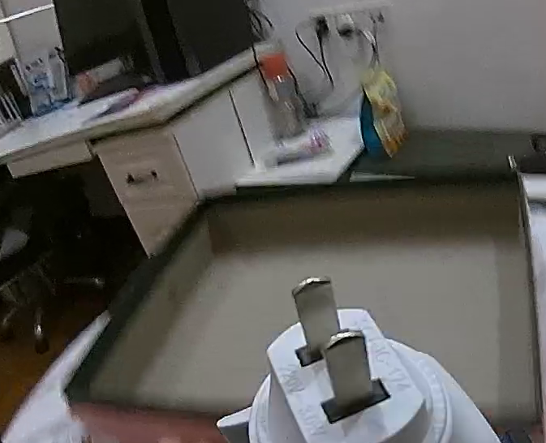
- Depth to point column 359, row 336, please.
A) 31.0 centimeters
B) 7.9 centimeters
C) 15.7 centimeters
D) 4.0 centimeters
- B
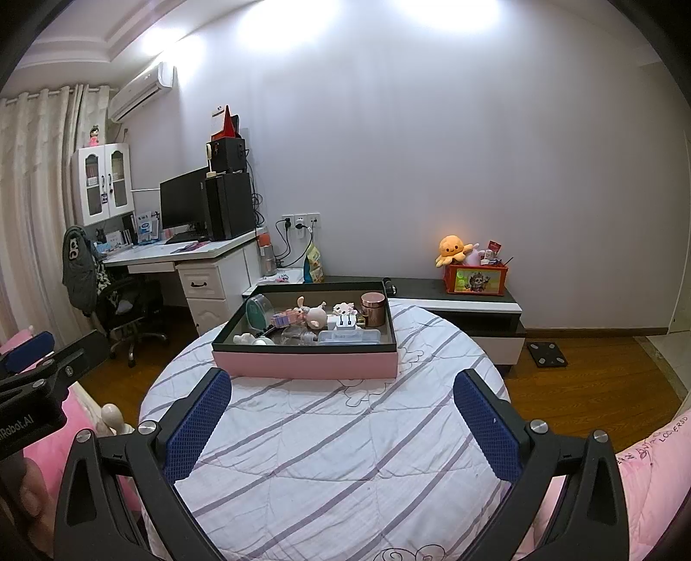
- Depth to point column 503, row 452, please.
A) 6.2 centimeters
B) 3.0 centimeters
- A
